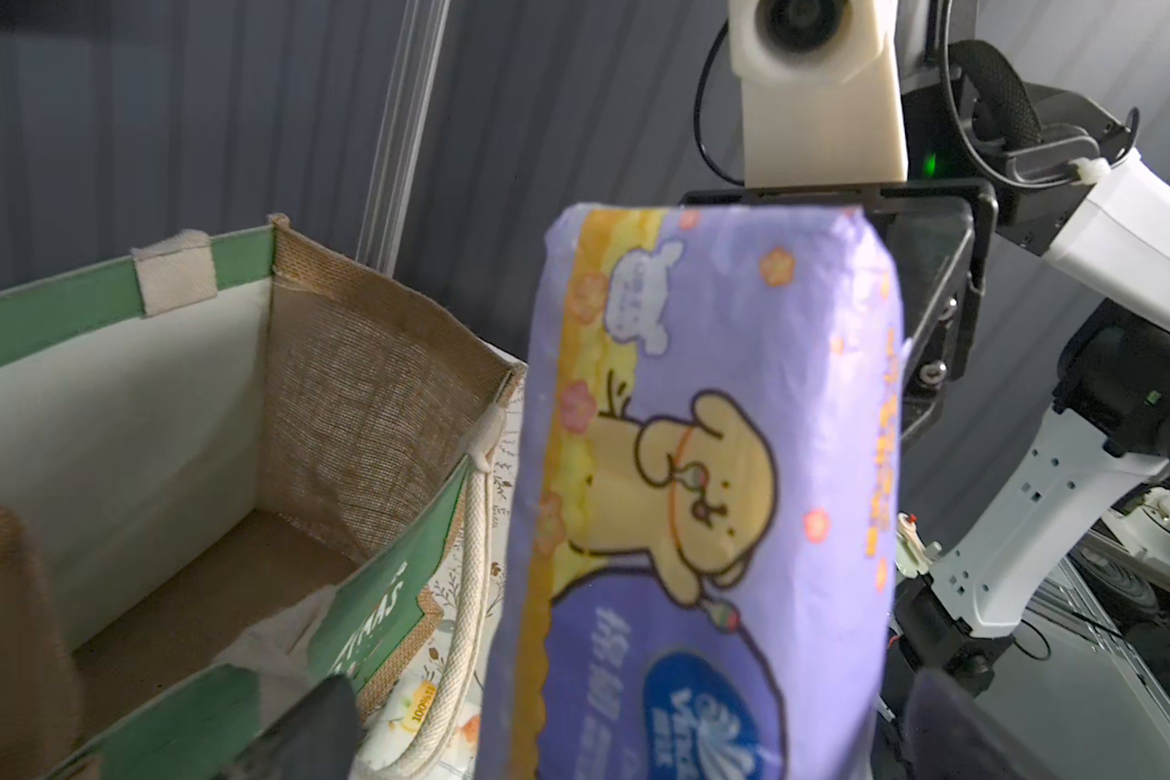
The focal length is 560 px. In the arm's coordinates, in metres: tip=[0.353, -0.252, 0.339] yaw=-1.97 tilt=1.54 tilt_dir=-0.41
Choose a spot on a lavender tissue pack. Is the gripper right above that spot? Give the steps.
Lavender tissue pack: at (688, 656)
Spot straight below the gripper: (630, 699)
Error right in the picture ≈ -0.003 m
Error up in the picture ≈ -0.013 m (as if seen from straight overhead; perspective puts the point's pixel above the landing spot)
Picture right, in the arm's axes = (cos(yaw), sin(yaw)) = (cos(-1.97), sin(-1.97)) = (-0.389, -0.921)
Picture up, in the arm's axes = (-sin(yaw), cos(yaw)) = (0.921, -0.389)
Move = error right · picture right + error up · picture up = -0.003 · (-0.389, -0.921) + (-0.013) · (0.921, -0.389) = (-0.011, 0.008) m
Goal = tip + move = (0.353, -0.252) + (-0.011, 0.008) = (0.342, -0.244) m
Distance to move = √((-0.011)² + 0.008²) = 0.014 m
Lined up (within 0.02 m)? 0.014 < 0.02, so yes
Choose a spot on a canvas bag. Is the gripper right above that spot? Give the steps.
Canvas bag: at (160, 447)
Spot straight below the gripper: (630, 699)
Error right in the picture ≈ -0.216 m
Error up in the picture ≈ 0.203 m
Picture right, in the arm's axes = (cos(yaw), sin(yaw)) = (cos(-1.97), sin(-1.97)) = (-0.389, -0.921)
Picture up, in the arm's axes = (-sin(yaw), cos(yaw)) = (0.921, -0.389)
Move = error right · picture right + error up · picture up = -0.216 · (-0.389, -0.921) + 0.203 · (0.921, -0.389) = (0.271, 0.120) m
Goal = tip + move = (0.353, -0.252) + (0.271, 0.120) = (0.624, -0.132) m
Distance to move = √(0.271² + 0.120²) = 0.296 m
Lined up (within 0.02 m)? 0.296 ≥ 0.02, so no
